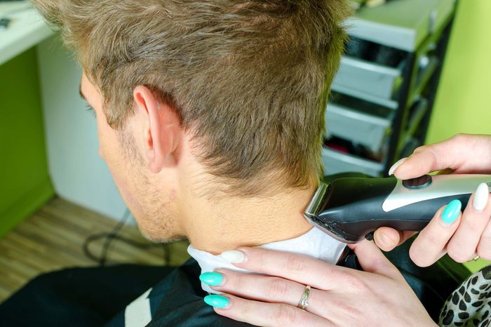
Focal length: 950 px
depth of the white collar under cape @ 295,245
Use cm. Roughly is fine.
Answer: ~74 centimeters
